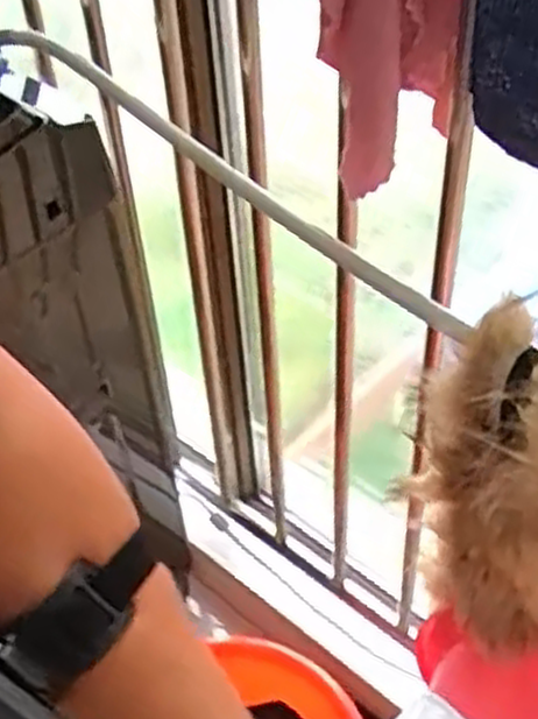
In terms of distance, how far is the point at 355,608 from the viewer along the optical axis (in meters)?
1.299

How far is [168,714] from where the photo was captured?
414mm

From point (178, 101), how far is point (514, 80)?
1.381 feet

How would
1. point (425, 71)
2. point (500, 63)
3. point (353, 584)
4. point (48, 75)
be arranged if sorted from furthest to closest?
1. point (353, 584)
2. point (48, 75)
3. point (425, 71)
4. point (500, 63)

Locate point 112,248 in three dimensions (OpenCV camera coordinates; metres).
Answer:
(-0.186, -0.133, 1.070)

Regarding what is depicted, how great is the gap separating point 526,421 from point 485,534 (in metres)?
0.123

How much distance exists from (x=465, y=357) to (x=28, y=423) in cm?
30.9

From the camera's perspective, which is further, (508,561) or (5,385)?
(508,561)

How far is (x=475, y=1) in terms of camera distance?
1.766 feet

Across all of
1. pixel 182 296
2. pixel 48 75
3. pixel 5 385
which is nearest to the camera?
pixel 5 385

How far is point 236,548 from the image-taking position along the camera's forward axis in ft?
4.627

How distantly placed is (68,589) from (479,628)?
41.8 cm

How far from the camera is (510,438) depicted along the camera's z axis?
541 millimetres

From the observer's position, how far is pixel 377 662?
129.0 cm

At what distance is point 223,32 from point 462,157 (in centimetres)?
35.6

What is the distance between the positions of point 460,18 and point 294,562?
3.097 ft

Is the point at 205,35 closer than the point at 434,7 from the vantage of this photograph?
No

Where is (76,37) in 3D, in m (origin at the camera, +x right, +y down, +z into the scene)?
(-0.206, -0.344, 0.945)

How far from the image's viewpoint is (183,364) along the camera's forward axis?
154.8cm

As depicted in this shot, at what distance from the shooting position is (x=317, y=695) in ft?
3.567

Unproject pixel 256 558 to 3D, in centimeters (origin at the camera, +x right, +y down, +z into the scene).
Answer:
(-1.7, 30.2, 139.6)

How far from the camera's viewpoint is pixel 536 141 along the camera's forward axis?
59.1 cm

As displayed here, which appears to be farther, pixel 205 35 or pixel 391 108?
pixel 205 35
